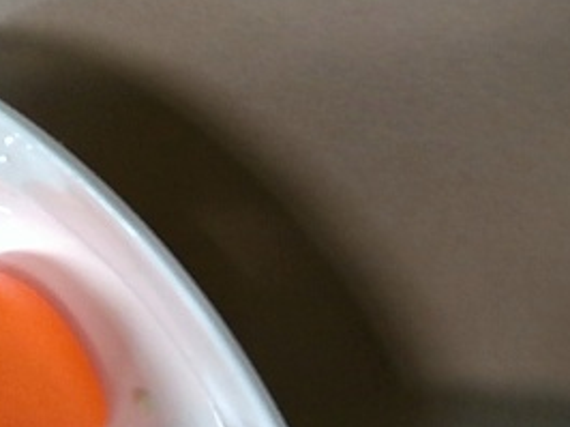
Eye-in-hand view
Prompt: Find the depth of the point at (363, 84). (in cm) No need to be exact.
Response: I'd say 15 cm.

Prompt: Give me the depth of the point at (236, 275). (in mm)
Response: Somewhere near 183 mm.

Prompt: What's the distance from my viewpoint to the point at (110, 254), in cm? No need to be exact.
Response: The camera is 18 cm from the point at (110, 254).

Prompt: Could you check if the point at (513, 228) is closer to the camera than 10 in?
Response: yes

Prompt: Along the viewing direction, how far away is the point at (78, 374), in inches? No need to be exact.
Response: The camera is 8 in from the point at (78, 374).

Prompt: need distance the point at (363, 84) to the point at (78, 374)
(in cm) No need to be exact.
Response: Approximately 10 cm.

